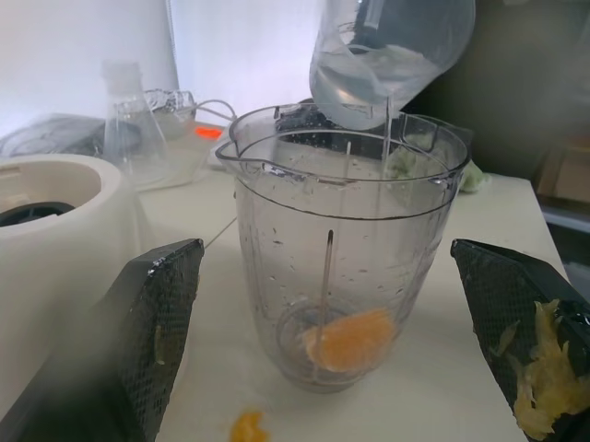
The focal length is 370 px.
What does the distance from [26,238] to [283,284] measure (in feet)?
0.40

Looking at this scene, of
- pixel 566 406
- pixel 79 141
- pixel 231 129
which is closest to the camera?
pixel 566 406

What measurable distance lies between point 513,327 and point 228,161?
132 millimetres

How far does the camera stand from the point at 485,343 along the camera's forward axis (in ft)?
0.28

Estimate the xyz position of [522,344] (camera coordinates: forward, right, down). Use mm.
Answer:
(69, 45, 24)

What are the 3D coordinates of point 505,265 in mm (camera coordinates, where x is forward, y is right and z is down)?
(75, 45, 9)

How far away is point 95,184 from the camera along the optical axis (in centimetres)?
21.6

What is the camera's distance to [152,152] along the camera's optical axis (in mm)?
564

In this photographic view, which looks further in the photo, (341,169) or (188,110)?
(188,110)

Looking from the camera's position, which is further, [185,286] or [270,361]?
[270,361]

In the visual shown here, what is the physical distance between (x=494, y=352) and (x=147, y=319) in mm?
73

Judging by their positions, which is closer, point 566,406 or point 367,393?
point 566,406

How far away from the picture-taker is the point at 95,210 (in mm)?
185

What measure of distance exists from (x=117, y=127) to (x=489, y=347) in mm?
545

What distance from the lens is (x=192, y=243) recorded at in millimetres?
94

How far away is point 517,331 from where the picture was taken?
7.1 centimetres

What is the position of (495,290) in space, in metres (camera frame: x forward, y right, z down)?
(0.079, 0.045, 0.015)

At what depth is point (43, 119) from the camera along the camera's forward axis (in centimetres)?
59.6

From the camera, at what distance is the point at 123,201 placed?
209mm

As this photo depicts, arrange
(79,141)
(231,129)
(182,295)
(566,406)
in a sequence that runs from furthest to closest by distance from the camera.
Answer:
(79,141) > (231,129) > (182,295) > (566,406)

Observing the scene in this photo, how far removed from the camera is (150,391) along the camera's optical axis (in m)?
0.06

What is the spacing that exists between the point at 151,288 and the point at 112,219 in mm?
146

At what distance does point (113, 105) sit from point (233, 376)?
16.21 inches
